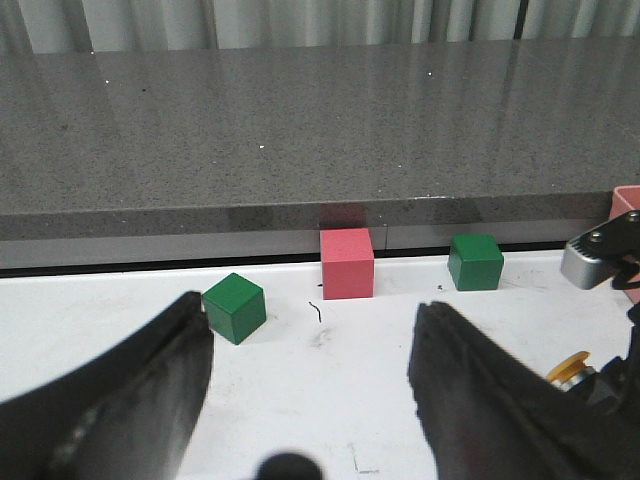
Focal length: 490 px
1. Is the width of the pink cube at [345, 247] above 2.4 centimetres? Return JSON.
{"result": true}
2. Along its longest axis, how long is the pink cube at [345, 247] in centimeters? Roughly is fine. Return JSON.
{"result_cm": 8}
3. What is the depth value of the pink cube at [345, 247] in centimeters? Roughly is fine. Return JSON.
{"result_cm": 57}
